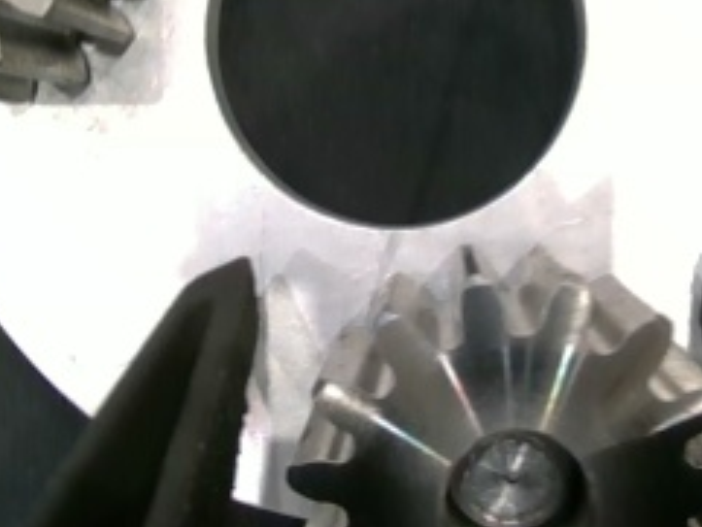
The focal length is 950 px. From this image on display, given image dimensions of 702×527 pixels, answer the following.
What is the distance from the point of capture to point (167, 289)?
0.440ft

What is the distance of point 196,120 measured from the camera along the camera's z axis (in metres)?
0.132

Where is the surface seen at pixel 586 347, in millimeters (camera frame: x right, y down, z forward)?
(25, 9, 98)

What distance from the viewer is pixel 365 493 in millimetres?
100

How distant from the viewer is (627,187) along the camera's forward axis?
0.127 meters

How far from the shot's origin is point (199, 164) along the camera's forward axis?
0.132m

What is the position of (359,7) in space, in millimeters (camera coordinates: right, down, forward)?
(1, -35, 134)

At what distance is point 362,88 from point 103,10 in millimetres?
36

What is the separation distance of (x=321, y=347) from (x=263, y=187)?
23 mm

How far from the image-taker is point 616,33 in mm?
125

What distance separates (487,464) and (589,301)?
0.021 metres

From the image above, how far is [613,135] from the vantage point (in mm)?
126

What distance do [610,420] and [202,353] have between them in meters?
0.045

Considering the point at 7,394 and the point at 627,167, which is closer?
the point at 627,167

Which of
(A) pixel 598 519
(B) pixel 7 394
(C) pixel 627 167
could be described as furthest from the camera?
(B) pixel 7 394

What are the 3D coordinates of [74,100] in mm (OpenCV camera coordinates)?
(-38, -22, 132)

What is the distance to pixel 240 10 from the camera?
0.136 metres

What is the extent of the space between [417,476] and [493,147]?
5.4 centimetres

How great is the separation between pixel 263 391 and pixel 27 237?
0.130 feet

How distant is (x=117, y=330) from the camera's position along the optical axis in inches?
5.34

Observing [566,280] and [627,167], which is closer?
[566,280]

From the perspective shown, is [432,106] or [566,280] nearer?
[566,280]

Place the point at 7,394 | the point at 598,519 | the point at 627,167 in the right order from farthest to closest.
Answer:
the point at 7,394 → the point at 627,167 → the point at 598,519
